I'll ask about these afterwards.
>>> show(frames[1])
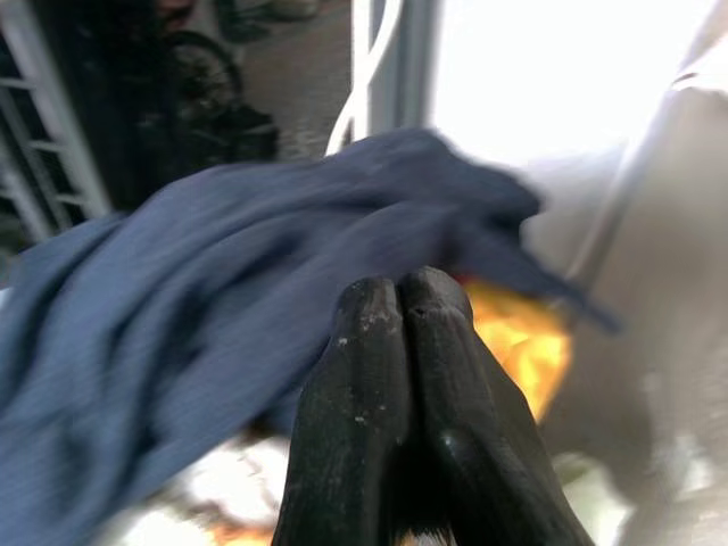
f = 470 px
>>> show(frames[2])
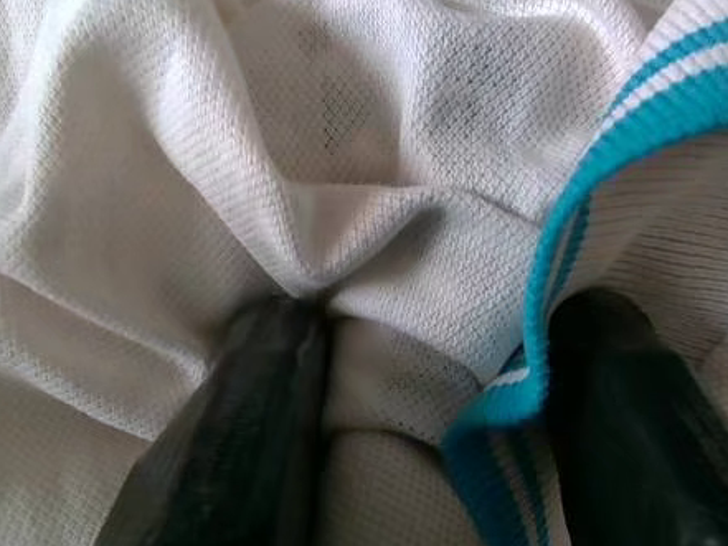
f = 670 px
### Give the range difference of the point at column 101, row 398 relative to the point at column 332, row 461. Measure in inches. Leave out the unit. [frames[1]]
3.5

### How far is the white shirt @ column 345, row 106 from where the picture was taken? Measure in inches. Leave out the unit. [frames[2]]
3.3

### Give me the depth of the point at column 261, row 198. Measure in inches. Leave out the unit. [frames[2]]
3.0

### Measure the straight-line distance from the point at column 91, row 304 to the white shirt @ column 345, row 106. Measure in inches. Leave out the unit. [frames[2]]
1.5

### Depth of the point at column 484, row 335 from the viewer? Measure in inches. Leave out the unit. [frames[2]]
3.1

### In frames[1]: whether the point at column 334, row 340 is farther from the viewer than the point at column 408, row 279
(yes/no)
no

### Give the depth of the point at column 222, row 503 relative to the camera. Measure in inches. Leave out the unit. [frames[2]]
2.3

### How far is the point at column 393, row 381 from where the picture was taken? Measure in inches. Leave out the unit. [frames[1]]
2.4

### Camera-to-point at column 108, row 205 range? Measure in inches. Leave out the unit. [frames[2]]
3.2

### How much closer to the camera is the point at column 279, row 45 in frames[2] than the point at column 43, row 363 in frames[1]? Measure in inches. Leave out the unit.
3.1

